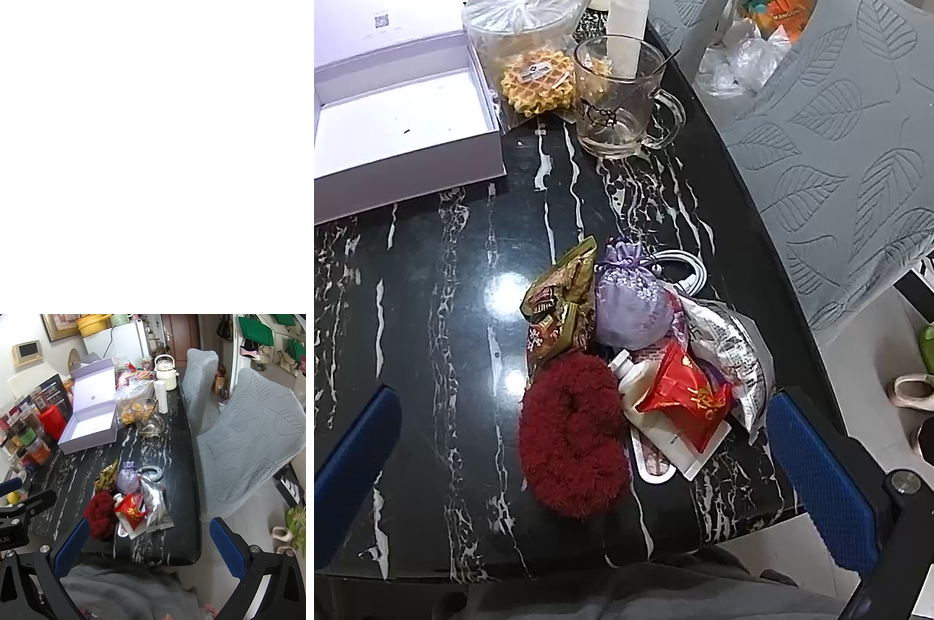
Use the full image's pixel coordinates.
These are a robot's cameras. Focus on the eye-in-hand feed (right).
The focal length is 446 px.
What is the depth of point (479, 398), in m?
0.31
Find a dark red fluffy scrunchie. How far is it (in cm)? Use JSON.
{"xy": [575, 438], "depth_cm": 26.2}
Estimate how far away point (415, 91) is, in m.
0.52
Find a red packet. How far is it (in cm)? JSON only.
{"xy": [683, 395], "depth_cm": 27.2}
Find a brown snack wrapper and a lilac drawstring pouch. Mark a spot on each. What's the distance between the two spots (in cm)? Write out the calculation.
Brown snack wrapper: pixel (556, 300), depth ≈ 29.5 cm
Lilac drawstring pouch: pixel (630, 300), depth ≈ 31.5 cm
Offset in the image plane ≈ 5.2 cm
Depth offset = 31.5 - 29.5 = 2.0 cm
Distance = √(offset in the image plane² + depth offset²) = √(5.2² + 2.0²) = 5.6 cm
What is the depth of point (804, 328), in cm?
36.0
